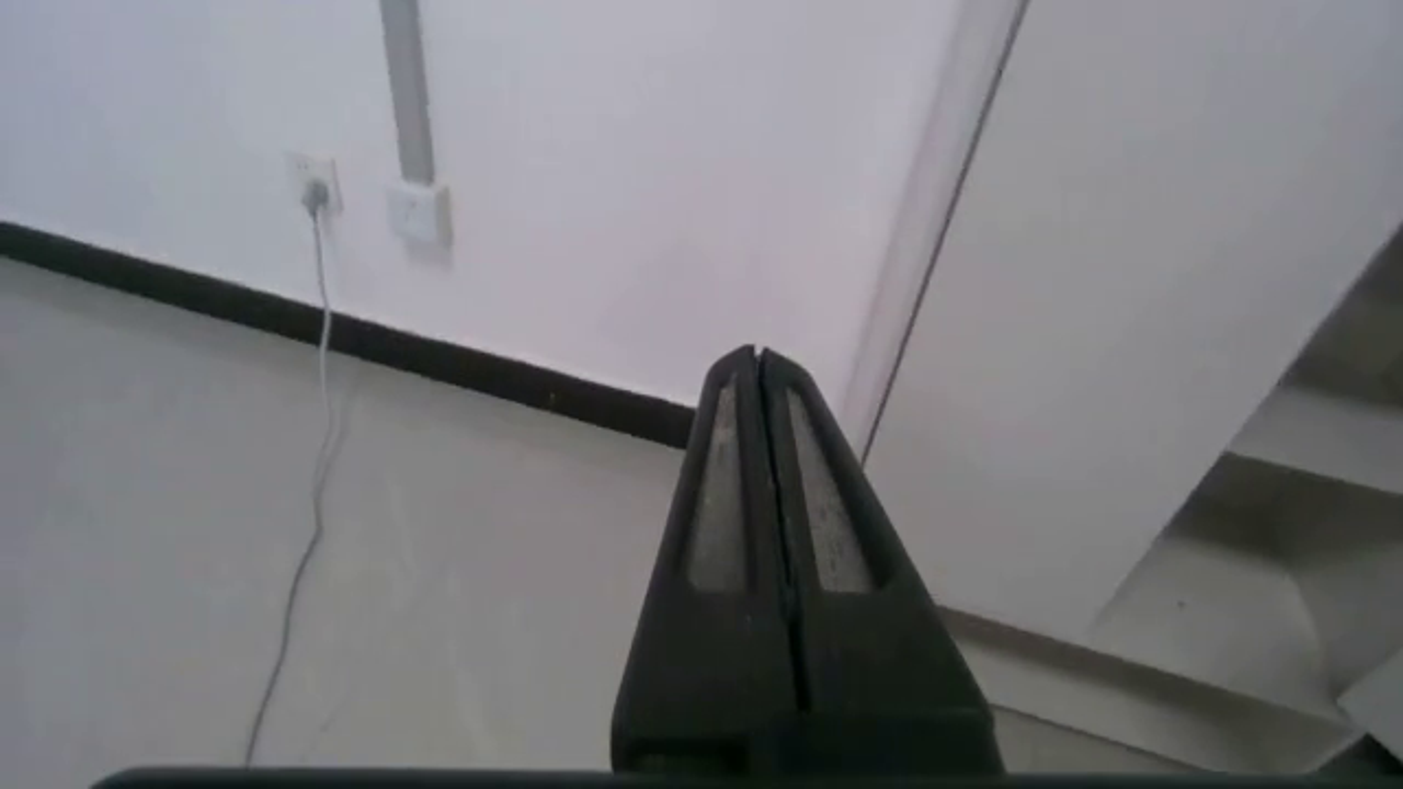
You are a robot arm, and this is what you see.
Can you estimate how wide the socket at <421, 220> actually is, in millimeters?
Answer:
I'd estimate 56 mm.
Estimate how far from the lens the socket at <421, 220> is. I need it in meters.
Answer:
Looks like 0.635 m.
